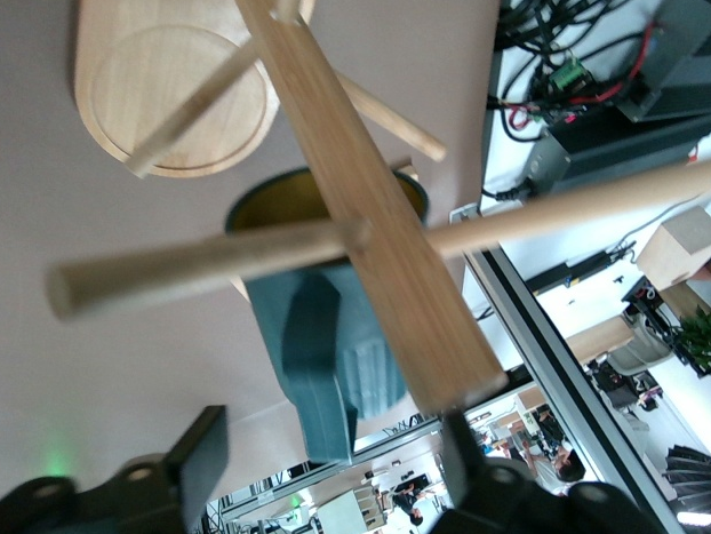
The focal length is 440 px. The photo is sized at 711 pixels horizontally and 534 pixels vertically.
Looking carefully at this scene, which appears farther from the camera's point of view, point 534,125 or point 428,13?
point 534,125

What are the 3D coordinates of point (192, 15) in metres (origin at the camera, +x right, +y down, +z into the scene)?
(-0.102, -0.158, 0.278)

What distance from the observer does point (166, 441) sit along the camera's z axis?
3.027 ft

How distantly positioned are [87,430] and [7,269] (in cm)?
44.7

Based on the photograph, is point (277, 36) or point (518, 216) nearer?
point (518, 216)

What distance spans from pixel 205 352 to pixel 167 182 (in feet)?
1.155

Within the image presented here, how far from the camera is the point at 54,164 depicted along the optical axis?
1.101ft

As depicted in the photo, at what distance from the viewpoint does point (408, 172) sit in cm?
48.3

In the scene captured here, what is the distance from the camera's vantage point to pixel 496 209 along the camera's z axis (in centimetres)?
65.1

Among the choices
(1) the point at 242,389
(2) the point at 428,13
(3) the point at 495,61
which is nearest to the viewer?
(2) the point at 428,13

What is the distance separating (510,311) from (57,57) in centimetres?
48.5

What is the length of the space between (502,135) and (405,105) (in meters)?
0.165

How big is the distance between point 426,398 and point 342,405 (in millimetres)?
43

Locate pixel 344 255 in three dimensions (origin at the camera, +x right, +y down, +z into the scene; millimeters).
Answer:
(-3, -4, 141)

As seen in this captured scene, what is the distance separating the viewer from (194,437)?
13.0 cm

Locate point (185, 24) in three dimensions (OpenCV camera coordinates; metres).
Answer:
(-0.107, -0.154, 0.281)

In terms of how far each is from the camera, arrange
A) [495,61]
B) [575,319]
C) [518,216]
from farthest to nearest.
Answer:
[575,319], [495,61], [518,216]

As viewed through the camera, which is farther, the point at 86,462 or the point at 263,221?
the point at 86,462

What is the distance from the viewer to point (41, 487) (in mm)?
101

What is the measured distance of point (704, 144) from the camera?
0.710 m

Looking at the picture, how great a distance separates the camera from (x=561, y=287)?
42.86 inches

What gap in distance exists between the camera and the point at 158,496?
0.099 meters

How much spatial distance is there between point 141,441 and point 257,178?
69.7 cm
